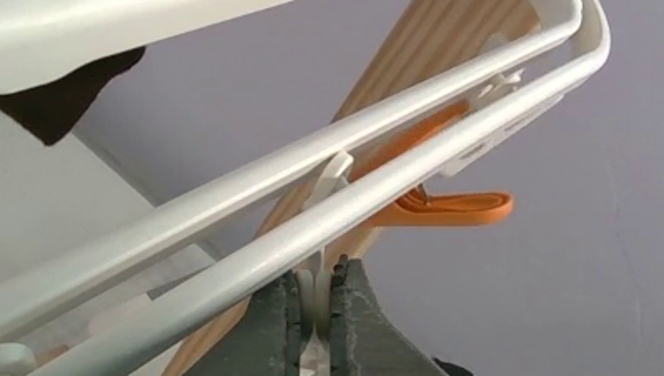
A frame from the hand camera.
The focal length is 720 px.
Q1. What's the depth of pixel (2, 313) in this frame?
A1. Somewhere near 96 mm.

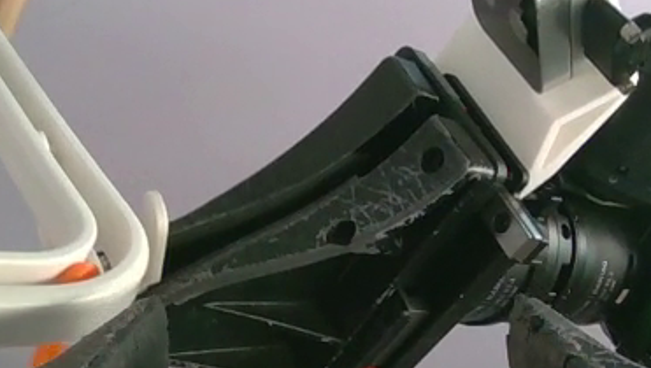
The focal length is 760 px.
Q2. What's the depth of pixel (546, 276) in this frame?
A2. Somewhere near 256 mm.

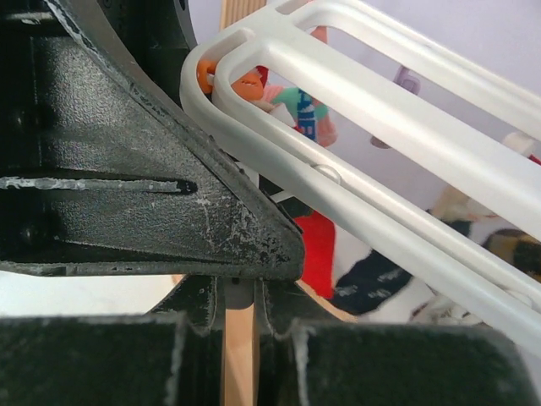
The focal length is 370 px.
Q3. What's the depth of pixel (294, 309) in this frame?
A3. Somewhere near 80 mm.

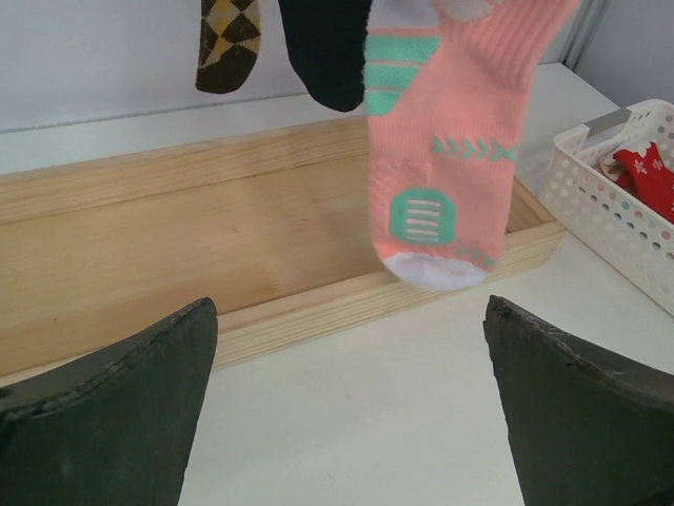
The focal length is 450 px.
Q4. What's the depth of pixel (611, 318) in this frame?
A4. Somewhere near 420 mm.

